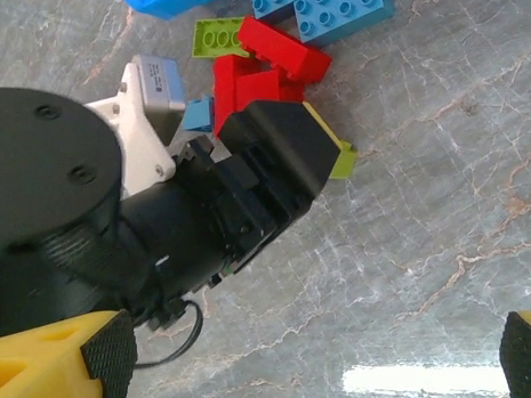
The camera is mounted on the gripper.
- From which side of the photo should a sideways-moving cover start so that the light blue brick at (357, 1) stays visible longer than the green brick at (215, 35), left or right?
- left
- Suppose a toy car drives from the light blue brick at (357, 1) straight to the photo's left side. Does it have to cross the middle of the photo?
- yes
